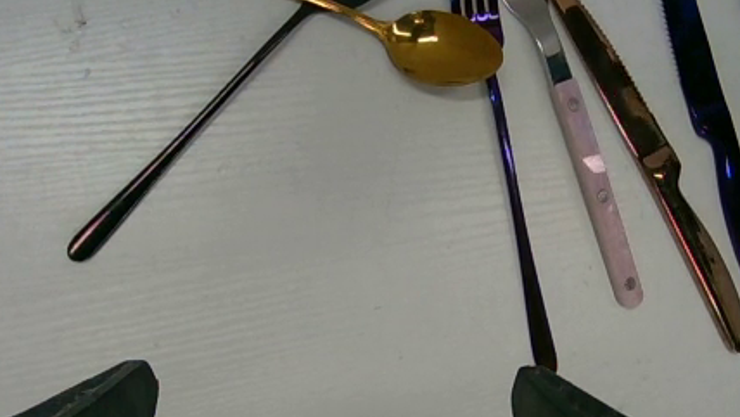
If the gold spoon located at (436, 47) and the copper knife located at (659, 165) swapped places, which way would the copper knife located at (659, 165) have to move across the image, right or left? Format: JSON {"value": "left"}
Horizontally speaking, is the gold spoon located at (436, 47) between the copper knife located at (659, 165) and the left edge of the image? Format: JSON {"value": "yes"}
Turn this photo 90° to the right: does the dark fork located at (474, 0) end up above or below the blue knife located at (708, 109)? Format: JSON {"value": "above"}
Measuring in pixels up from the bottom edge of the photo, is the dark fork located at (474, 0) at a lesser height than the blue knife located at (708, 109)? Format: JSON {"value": "no"}
